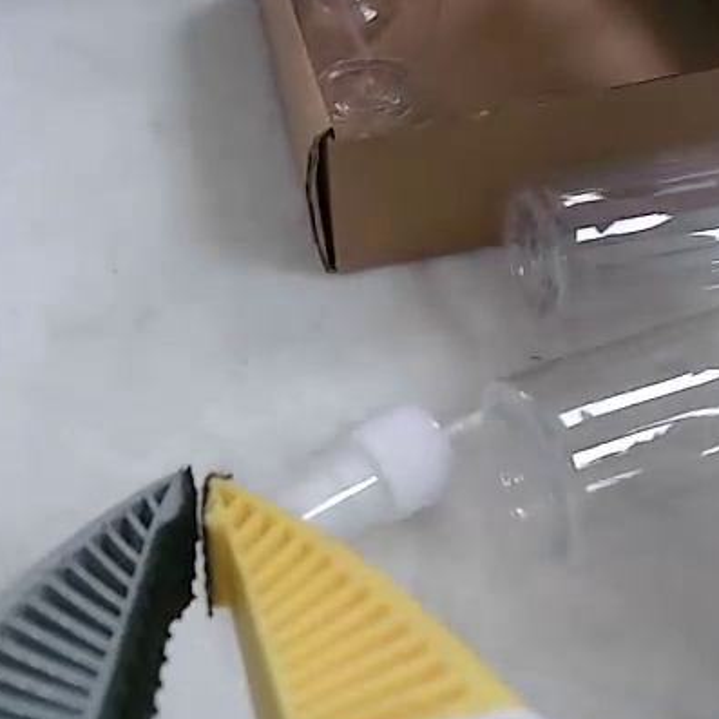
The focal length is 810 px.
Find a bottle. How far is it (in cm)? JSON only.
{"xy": [576, 482], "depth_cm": 22.5}
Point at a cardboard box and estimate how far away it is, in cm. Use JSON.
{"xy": [613, 33], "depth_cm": 34.0}
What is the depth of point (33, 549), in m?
0.237
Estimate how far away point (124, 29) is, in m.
0.367
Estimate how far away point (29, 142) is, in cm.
33.5
